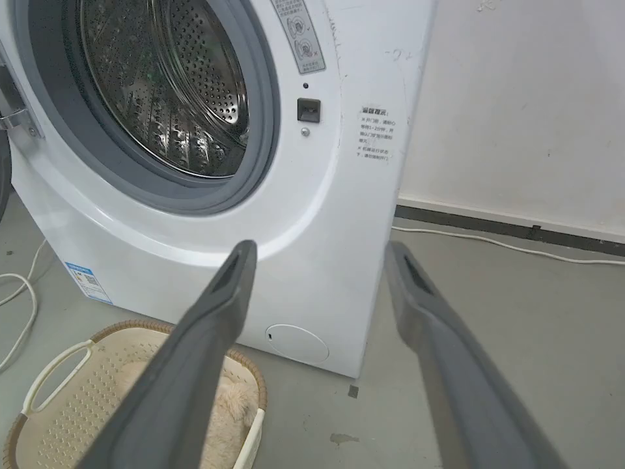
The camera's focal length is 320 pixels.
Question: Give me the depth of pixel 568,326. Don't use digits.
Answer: sixty-eight centimetres

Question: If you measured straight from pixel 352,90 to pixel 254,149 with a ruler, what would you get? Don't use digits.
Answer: thirteen centimetres

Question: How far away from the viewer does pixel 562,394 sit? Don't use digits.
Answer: fifty-seven centimetres

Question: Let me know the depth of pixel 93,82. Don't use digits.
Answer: forty-six centimetres

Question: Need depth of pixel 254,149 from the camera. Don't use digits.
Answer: thirty-five centimetres

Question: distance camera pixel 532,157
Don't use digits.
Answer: seventy-five centimetres

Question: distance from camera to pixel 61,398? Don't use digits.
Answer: forty-four centimetres

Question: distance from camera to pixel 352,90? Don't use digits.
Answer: twenty-seven centimetres

